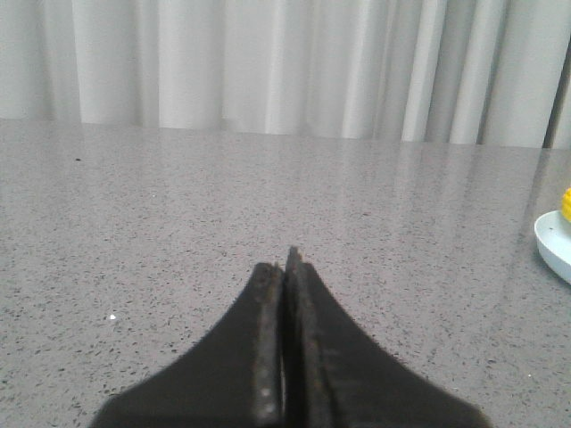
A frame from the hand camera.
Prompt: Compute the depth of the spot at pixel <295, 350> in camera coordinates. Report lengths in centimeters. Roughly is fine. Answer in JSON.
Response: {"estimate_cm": 9}

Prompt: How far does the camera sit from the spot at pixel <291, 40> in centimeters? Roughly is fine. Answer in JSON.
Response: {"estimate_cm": 70}

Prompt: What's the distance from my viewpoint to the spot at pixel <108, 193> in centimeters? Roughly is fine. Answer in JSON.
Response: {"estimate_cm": 44}

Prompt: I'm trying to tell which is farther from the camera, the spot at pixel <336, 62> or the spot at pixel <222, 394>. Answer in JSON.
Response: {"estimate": "spot at pixel <336, 62>"}

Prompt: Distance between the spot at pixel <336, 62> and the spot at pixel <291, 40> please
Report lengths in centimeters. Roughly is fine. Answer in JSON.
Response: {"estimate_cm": 8}

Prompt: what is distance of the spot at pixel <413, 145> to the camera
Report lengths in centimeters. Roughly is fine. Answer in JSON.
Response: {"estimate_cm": 72}

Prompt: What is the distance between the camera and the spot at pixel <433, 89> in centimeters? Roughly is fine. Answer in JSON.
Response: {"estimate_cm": 74}

